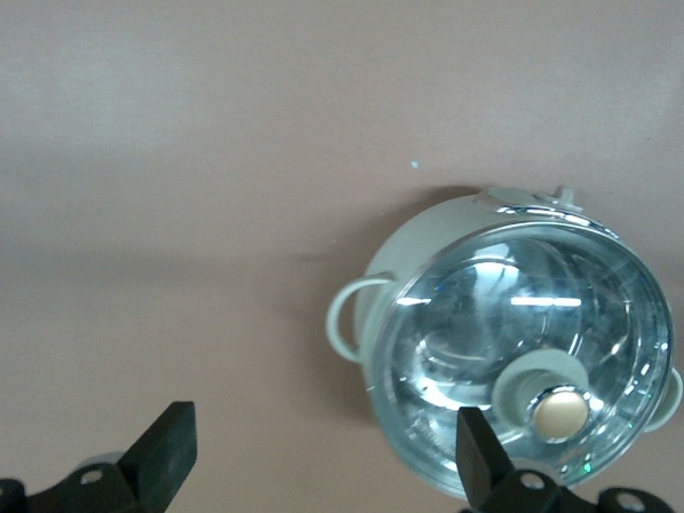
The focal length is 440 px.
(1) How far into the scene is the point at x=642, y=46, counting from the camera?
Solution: The depth is 0.411 metres.
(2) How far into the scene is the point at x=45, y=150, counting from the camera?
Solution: The depth is 0.415 metres.
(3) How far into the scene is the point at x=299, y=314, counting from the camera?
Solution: The depth is 0.463 metres.
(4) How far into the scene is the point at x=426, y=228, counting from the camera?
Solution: The depth is 0.363 metres.
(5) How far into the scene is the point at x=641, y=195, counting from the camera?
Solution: The depth is 0.445 metres.
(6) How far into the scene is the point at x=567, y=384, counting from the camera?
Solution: The depth is 0.291 metres.
